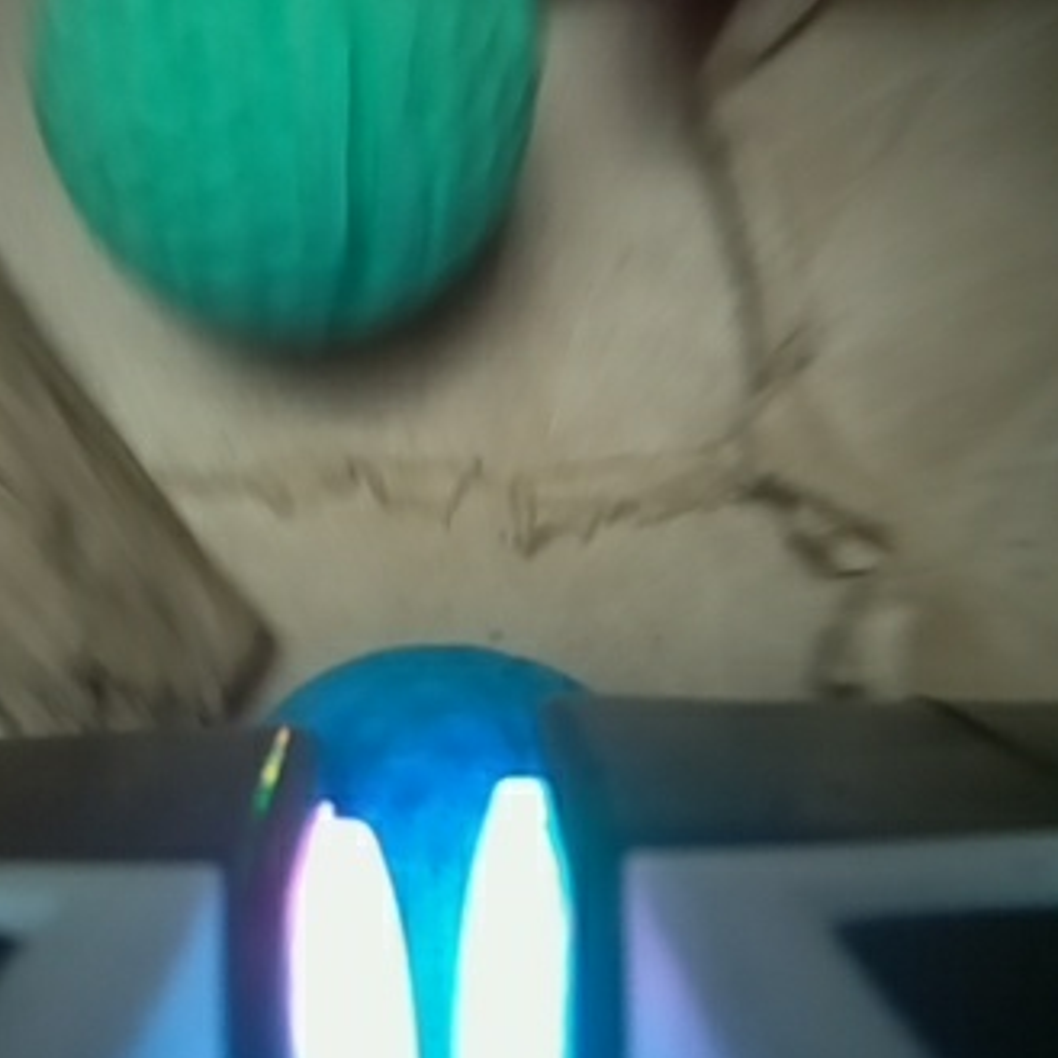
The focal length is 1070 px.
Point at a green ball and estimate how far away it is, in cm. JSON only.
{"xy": [287, 30], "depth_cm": 6.7}
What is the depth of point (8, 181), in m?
0.10
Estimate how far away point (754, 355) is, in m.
0.10
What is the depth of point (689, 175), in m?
0.10
